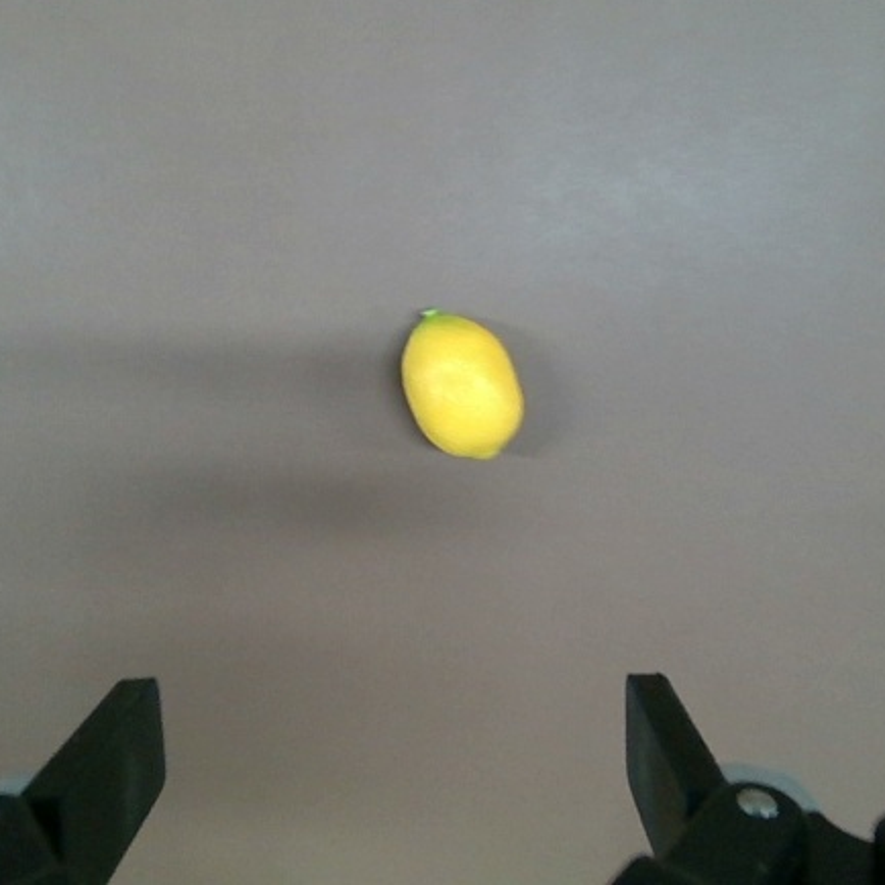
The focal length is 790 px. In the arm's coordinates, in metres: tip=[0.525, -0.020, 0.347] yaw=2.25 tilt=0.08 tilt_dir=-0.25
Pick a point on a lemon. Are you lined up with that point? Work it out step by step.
Lemon: pixel (457, 374)
Spot straight below the gripper: (455, 425)
Gap right in the image ≈ 0.001 m
Gap up in the image ≈ 0.029 m
Image right, in the arm's axes = (cos(yaw), sin(yaw)) = (cos(2.25), sin(2.25)) = (-0.628, 0.778)
Image up, in the arm's axes = (-sin(yaw), cos(yaw)) = (-0.778, -0.628)
Move = gap right × image right + gap up × image up = 0.001 × (-0.628, 0.778) + 0.029 × (-0.778, -0.628) = (-0.023, -0.017) m
Goal = tip + move = (0.525, -0.020) + (-0.023, -0.017) = (0.502, -0.037) m
Length of the move = √((-0.023)² + (-0.017)²) = 0.029 m
Lined up (within 0.02 m)? 0.029 ≥ 0.02, so no
